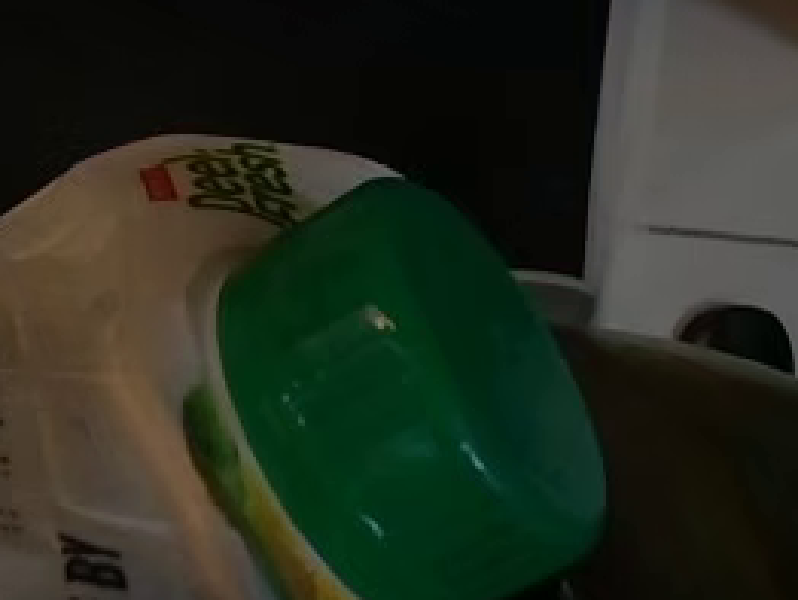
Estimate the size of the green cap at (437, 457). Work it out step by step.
Physical size ≈ 2.6 cm
Edge pixels: (300, 223), (515, 591)
Apparent size = √((515 − 300)² + (591 − 223)²) = 426 px
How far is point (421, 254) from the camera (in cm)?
7.3
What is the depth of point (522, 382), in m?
0.072
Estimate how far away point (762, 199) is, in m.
0.600
